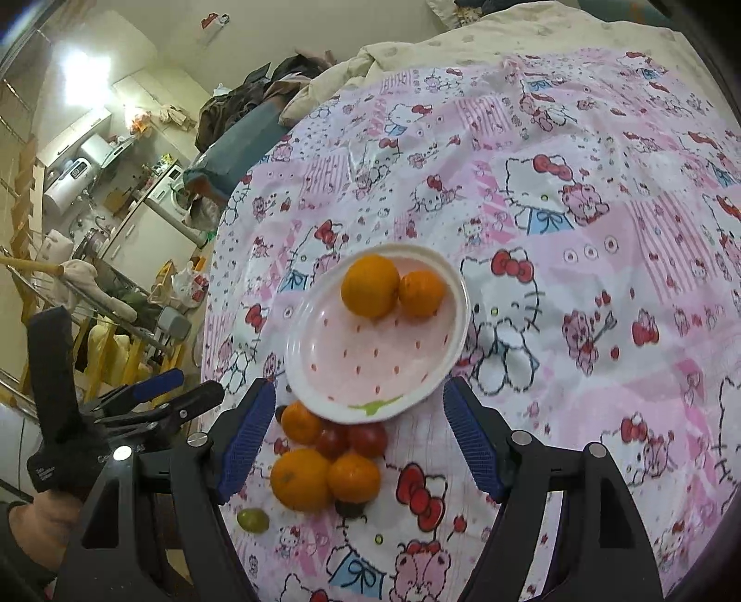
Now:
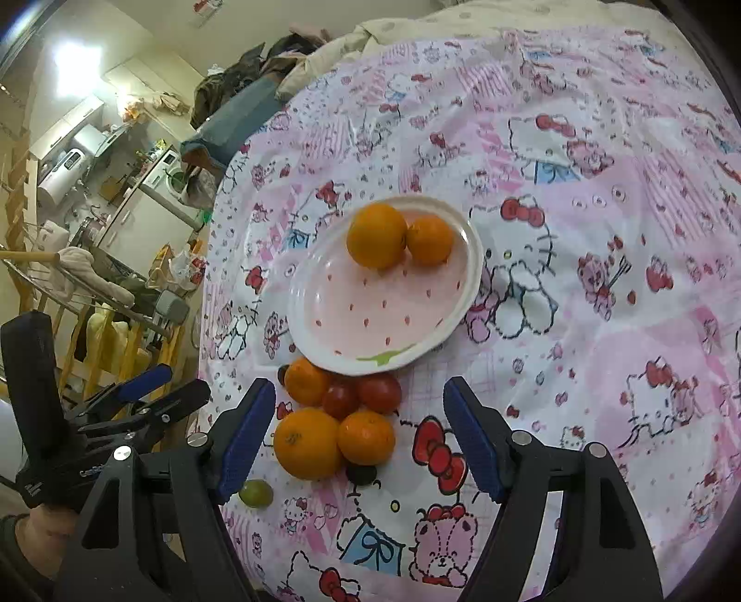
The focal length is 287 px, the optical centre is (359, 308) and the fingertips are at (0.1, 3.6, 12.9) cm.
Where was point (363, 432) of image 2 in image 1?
[351, 472]
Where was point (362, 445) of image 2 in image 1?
[351, 483]
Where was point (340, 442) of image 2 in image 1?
[331, 481]
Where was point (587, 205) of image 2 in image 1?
[578, 257]
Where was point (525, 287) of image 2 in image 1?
[509, 346]
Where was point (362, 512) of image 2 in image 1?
[349, 543]
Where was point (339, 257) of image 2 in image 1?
[334, 303]
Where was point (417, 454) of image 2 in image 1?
[400, 495]
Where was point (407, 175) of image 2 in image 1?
[403, 220]
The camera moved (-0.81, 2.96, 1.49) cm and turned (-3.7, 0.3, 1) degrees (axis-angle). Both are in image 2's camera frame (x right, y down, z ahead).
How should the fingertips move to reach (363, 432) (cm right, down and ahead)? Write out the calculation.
Same point in image 1: (351, 472)
Lens distortion: too large to triangulate
Depth ≈ 18.9 cm
Right of the camera ≈ 0.3 cm
Down from the camera ≈ 8.7 cm
From the fingertips = (right, down, depth) - fingertips = (0.3, 8.7, 18.9) - (0.1, 3.6, 12.9) = (0.2, 5.1, 6.0) cm
Would closing now pinch that exact spot? no
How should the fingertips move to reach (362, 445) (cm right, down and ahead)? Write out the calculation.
Same point in image 1: (351, 483)
Lens distortion: too large to triangulate
Depth ≈ 18.5 cm
Right of the camera ≈ 0.2 cm
Down from the camera ≈ 9.6 cm
From the fingertips = (right, down, depth) - fingertips = (0.2, 9.6, 18.5) - (0.1, 3.6, 12.9) = (0.1, 6.0, 5.6) cm
Would closing now pinch that exact spot? no
